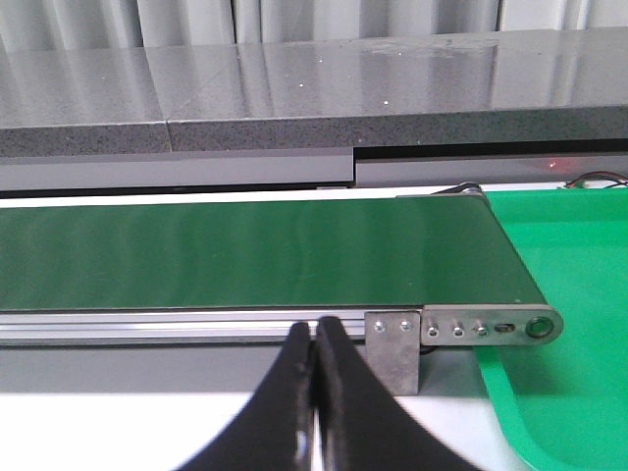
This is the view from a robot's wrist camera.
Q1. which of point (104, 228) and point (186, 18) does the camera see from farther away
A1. point (186, 18)

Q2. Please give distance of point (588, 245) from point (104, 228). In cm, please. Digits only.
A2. 43.9

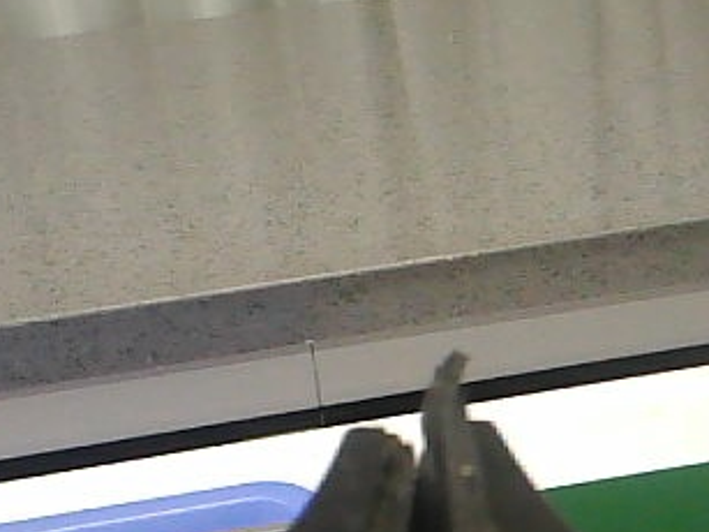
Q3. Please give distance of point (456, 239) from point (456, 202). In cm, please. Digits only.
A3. 5.2

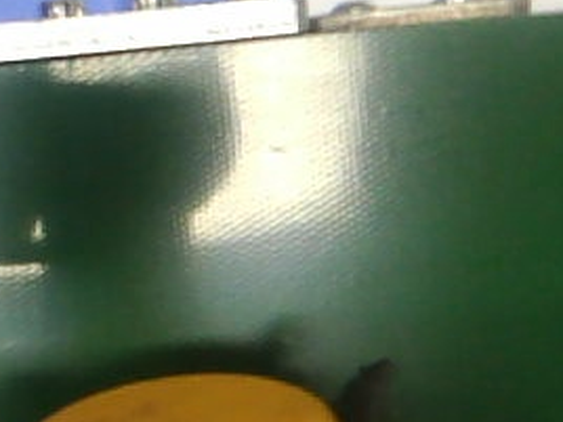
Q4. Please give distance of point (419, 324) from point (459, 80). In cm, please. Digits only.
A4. 3.6

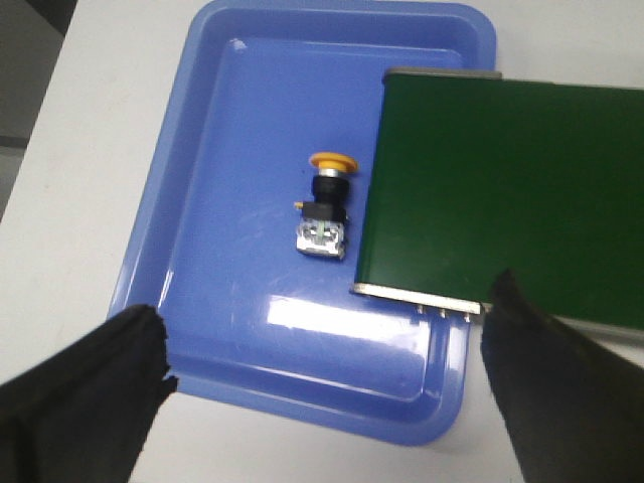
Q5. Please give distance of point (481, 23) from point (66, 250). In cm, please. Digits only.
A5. 39.0

